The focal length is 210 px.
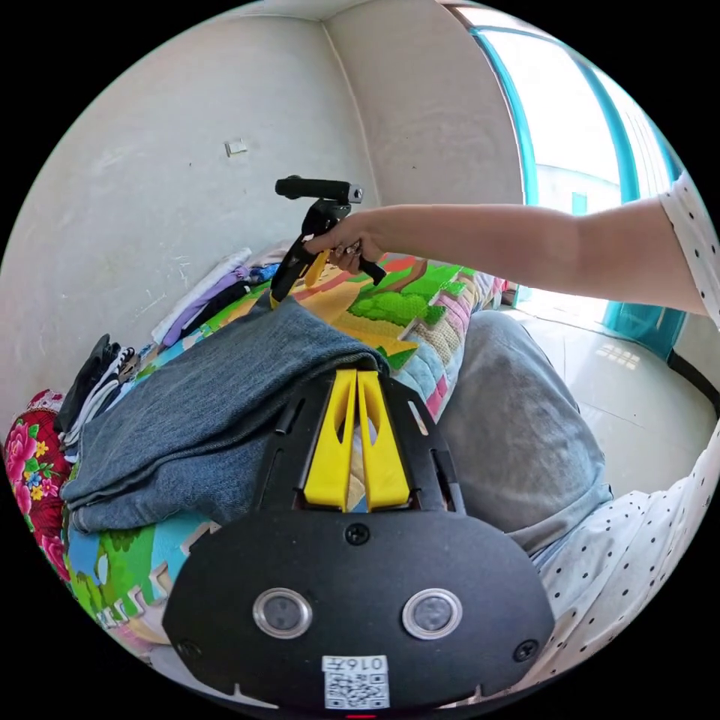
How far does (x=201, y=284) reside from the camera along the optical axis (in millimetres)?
639

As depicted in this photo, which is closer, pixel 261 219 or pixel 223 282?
pixel 223 282

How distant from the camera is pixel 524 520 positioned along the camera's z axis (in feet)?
0.70

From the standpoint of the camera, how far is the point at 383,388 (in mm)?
106

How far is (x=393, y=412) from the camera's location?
91 mm

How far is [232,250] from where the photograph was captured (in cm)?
90.9

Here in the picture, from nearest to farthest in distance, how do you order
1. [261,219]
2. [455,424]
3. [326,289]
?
[455,424] < [326,289] < [261,219]

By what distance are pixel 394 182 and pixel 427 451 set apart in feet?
6.65

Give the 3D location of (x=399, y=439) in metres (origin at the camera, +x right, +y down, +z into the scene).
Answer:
(0.014, 0.028, 0.079)

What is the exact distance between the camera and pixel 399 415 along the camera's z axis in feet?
0.29

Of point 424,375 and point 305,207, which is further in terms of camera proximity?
point 305,207

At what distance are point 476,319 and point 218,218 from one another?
49.13 inches

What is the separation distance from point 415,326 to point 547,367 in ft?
0.88

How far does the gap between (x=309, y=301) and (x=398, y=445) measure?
412 millimetres

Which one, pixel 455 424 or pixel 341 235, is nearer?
pixel 341 235

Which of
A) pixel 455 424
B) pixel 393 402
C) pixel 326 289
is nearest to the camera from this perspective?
pixel 393 402

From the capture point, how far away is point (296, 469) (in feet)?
0.22

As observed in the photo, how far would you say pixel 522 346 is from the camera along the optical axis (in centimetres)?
32.8

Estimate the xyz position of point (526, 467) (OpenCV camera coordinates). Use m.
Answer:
(0.252, 0.152, 0.247)

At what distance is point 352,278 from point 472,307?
0.924 feet

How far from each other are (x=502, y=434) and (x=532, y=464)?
0.07 m

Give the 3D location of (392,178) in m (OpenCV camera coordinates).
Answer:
(0.241, -1.562, 1.321)

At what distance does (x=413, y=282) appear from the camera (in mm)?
375
